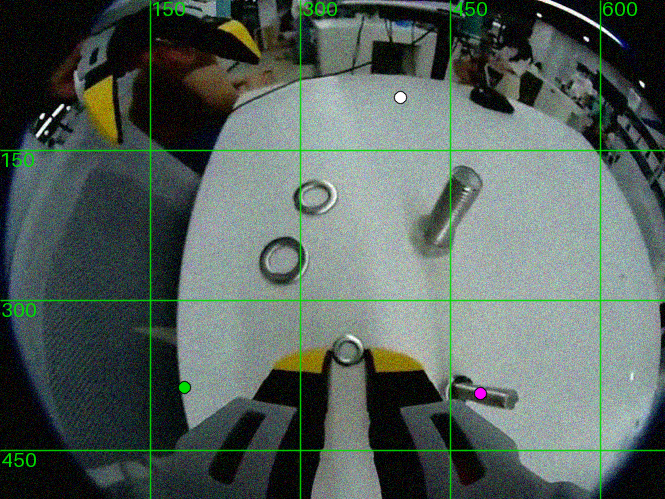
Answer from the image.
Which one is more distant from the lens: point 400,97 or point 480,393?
Point 400,97
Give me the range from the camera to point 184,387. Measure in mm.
110 mm
